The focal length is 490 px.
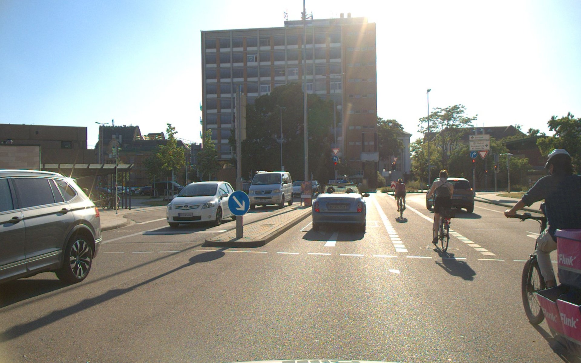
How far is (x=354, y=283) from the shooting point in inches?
289

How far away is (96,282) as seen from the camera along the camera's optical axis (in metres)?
7.69

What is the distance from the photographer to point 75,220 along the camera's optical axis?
7.46 meters

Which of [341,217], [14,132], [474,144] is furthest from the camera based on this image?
[14,132]

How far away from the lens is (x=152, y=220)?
66.4 ft

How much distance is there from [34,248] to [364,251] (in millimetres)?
6516

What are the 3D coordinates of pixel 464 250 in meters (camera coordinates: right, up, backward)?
(3.77, -1.52, -10.88)

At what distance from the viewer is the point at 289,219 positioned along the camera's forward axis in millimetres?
17483

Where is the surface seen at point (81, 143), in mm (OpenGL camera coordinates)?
(-23572, 3661, -53875)

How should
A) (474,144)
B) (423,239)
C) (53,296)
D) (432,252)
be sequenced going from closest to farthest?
(53,296), (432,252), (423,239), (474,144)

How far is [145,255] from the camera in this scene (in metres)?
10.4

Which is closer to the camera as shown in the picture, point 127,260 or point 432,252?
point 127,260

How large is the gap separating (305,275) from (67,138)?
171 ft

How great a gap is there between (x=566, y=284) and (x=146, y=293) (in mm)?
5113

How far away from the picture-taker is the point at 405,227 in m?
15.9

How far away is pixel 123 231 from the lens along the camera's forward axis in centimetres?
1617

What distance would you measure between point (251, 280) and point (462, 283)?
10.5 feet

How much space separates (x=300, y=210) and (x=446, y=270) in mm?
14232

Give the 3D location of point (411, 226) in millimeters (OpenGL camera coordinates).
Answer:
(3904, -1526, -16401)

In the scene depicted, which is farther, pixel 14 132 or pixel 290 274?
pixel 14 132

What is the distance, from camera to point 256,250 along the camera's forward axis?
36.2 ft

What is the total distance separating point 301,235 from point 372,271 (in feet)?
17.1
